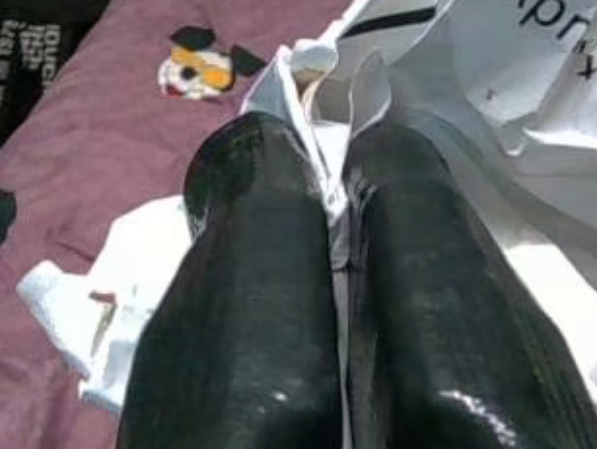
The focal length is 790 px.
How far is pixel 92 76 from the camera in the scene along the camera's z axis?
806 mm

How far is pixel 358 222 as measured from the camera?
8.1cm

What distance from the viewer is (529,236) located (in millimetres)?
117

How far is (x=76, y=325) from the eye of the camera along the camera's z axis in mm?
98

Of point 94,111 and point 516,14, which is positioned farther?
point 94,111

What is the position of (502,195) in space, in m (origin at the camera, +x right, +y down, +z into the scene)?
(0.029, -0.004, 0.115)

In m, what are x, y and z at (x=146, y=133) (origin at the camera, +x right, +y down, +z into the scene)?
(-0.142, -0.085, 0.728)

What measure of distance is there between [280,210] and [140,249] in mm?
36

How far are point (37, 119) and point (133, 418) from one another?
2.412ft

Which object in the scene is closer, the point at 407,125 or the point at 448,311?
the point at 448,311

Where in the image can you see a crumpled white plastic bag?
(574, 150)

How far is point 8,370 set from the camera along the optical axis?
19.62 inches

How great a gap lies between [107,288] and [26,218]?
22.63 inches

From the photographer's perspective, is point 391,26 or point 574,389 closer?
point 574,389

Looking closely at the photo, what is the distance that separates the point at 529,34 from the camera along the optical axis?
0.104 metres

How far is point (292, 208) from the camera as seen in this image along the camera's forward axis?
0.073m

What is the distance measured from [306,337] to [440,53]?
2.15 inches

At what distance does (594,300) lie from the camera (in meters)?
0.110
